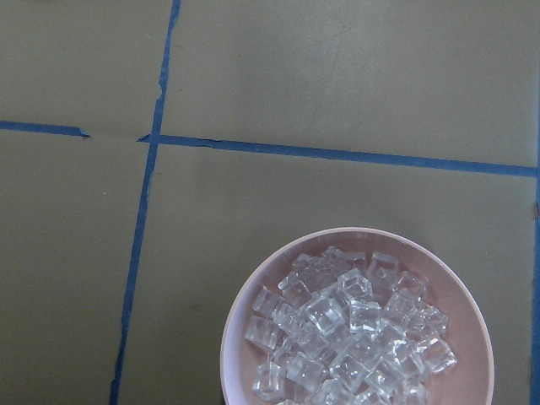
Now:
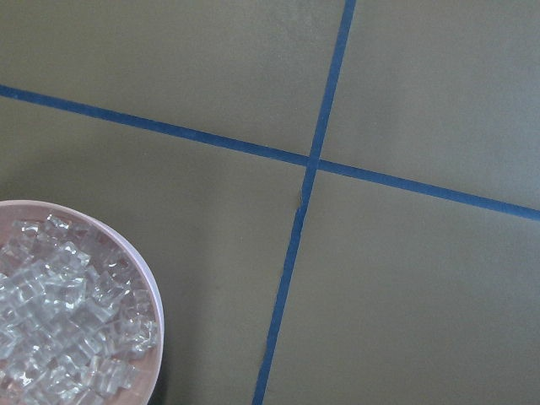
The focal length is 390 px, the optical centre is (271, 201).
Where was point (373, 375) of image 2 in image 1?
out of view
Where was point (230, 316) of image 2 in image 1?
[491, 335]
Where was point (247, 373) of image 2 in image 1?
[519, 393]
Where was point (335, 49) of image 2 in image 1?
[537, 68]
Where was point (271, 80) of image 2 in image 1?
[484, 105]
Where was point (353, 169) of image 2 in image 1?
out of view
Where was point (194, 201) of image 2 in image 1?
[433, 225]
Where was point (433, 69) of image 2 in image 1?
out of view
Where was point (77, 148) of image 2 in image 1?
[316, 191]
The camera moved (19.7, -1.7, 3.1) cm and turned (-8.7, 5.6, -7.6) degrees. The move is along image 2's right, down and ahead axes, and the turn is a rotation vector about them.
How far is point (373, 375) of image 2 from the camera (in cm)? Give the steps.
In image 1: out of view, so can't triangulate
Depth by eye ≈ 38.3 cm
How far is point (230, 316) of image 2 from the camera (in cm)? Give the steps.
In image 1: (491, 335)
Lens distortion: small
Corrected for the turn = (491, 335) rotated by (8.7, -5.6, 7.6) degrees = (421, 290)
Parallax in x = 421 - 230 = 191 px
Pixels from centre = 421 - 271 = 150 px
Depth = (focal length · move right - pixels from centre · move ahead) / parallax = (390 · 19.7 - 150 · 3.1) / 191 = (7683 - 465) / 191 = 7218 / 191 = 37.8 cm
